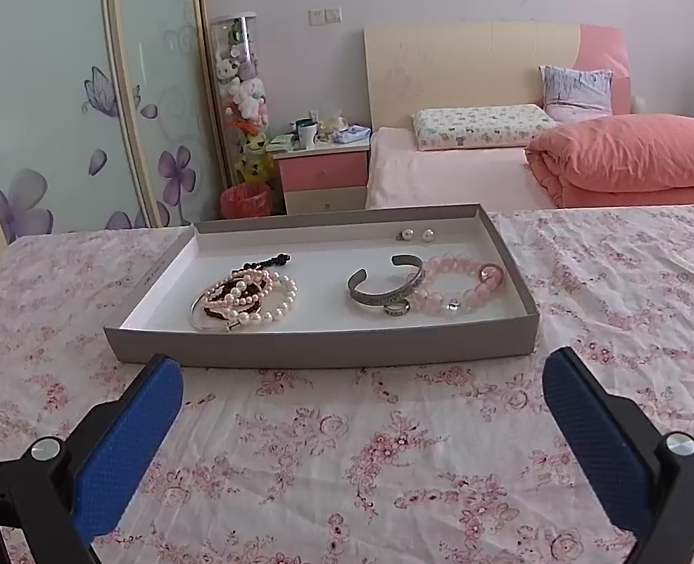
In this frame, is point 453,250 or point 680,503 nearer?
point 680,503

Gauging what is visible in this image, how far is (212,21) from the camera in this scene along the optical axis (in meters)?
1.85

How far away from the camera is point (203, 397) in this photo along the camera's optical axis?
0.29 meters

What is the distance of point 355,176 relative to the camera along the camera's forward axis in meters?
2.02

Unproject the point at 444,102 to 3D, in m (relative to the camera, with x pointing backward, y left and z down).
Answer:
(-2.055, -0.500, -0.914)

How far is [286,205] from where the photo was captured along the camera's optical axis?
87.53 inches

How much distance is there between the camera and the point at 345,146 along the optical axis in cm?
197.2

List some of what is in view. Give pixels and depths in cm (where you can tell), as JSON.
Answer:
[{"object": "silver cuff", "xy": [386, 285]}, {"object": "tangled pearls", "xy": [247, 298], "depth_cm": 36.3}]

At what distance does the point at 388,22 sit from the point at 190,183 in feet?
4.29

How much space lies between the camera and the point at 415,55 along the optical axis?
1963 mm

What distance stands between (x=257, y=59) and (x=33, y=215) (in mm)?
1547

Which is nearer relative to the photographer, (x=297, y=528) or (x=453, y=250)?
(x=297, y=528)

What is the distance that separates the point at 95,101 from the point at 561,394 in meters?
1.66

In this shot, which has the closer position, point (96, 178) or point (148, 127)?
point (96, 178)

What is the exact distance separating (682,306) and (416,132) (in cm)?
173.4

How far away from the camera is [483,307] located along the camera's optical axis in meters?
0.34

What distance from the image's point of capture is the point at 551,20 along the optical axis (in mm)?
1831

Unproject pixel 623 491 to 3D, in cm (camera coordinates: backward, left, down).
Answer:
(-6.4, -5.2, 4.2)
